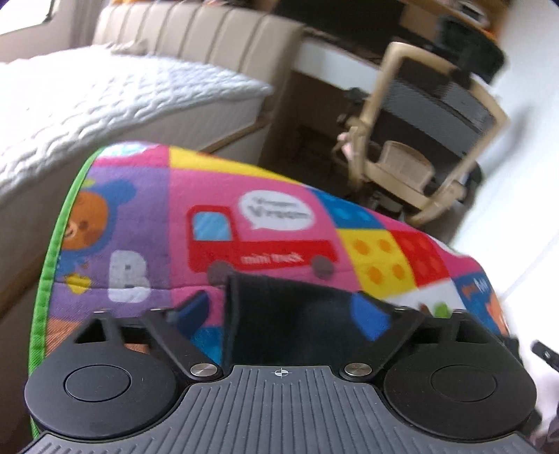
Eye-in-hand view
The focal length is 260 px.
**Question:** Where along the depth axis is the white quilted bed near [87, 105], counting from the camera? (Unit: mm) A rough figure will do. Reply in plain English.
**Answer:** The depth is 423mm.

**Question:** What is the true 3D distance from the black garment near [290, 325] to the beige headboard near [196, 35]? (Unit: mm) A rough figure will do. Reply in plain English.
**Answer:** Estimated: 1347mm.

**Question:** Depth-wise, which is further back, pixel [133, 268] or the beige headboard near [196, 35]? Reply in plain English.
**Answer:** I'd go with the beige headboard near [196, 35].

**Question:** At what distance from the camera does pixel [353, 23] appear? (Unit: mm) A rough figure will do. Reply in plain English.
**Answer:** About 1046mm.

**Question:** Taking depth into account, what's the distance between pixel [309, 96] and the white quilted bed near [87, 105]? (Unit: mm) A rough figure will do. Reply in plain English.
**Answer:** About 1207mm apart.

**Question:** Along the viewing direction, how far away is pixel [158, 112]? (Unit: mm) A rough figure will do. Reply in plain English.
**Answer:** Close to 488mm.

